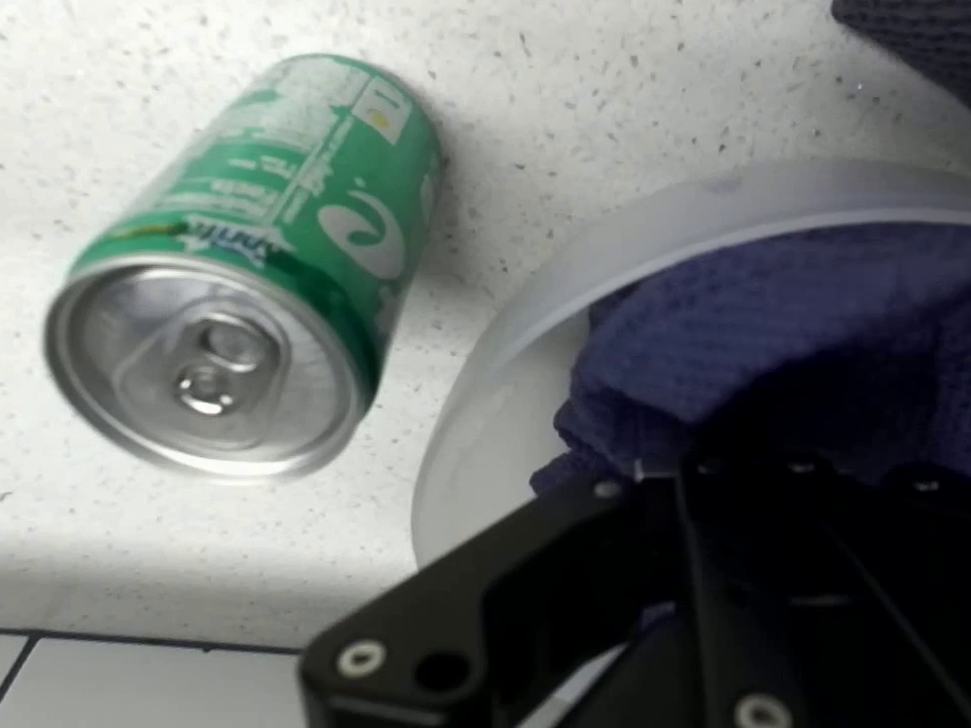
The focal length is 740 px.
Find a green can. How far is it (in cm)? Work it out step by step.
Location: (259, 234)
Edges: (164, 171), (378, 387)
Size in pixels = √((378 − 164)² + (387 − 171)²) = 304 px
True size ≈ 5.5 cm
Distance = focal length × true size ÷ size in pixels = 740 × 5.5 ÷ 304 = 13.4 cm
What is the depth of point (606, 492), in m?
0.120
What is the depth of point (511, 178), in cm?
21.7
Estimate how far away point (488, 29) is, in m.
0.191
